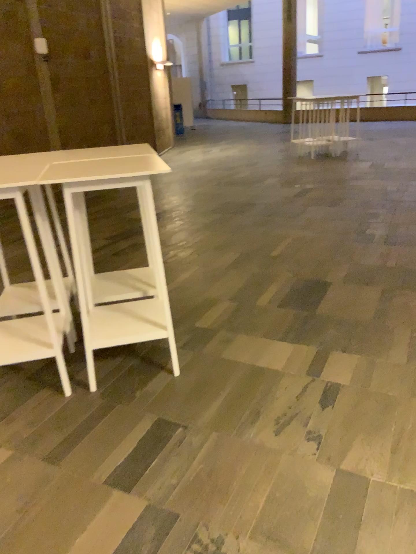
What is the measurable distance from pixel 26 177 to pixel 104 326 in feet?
3.01

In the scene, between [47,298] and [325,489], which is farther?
[47,298]

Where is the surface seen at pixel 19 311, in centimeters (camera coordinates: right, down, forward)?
(-120, 26, 296)

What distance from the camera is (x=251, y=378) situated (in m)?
2.57

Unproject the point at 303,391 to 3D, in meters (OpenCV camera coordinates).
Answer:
(0.51, 0.63, 2.43)

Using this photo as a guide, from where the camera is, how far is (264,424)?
7.27ft

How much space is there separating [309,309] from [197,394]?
3.98 ft

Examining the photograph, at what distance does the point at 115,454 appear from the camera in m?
2.09

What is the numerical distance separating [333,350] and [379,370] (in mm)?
307

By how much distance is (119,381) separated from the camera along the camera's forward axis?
104 inches

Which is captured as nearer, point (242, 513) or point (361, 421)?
point (242, 513)

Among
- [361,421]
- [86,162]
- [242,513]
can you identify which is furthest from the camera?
[86,162]

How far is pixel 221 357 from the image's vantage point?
2805 mm

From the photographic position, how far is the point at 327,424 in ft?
7.19

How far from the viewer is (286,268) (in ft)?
13.3

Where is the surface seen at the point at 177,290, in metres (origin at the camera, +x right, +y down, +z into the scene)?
(-0.24, 0.16, 3.77)

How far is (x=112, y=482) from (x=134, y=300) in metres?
1.23

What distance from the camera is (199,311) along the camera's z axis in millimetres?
3391

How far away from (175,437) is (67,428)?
0.55 metres

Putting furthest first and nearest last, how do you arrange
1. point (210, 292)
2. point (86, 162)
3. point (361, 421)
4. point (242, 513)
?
point (210, 292) > point (86, 162) > point (361, 421) > point (242, 513)

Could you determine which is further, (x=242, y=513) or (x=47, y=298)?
(x=47, y=298)

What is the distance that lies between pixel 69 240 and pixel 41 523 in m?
1.43

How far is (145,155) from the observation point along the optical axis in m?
2.47
